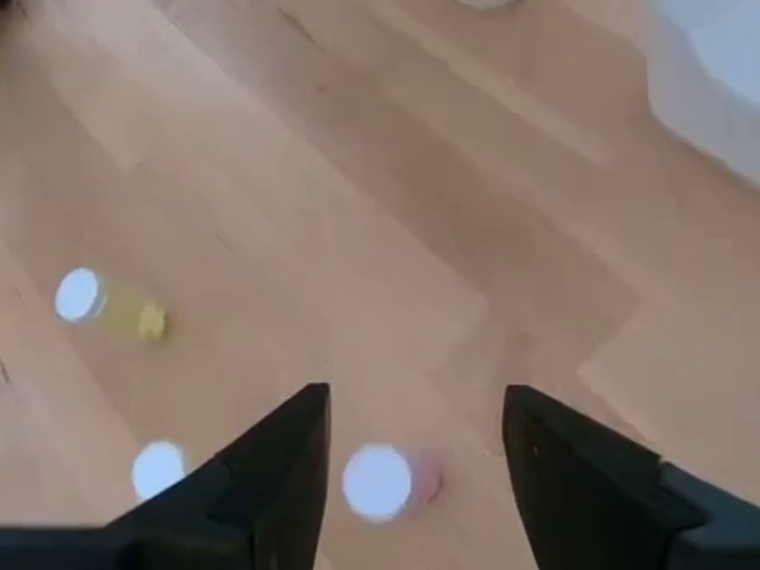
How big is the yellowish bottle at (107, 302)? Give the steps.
Physical size ≈ 6.2 cm
Endpoints: (57, 289), (166, 317)
Size in pixels = √((166 - 57)² + (317 - 289)²) = 113 px
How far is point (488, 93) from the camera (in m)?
0.304
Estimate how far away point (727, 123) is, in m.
0.225
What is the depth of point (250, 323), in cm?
31.7
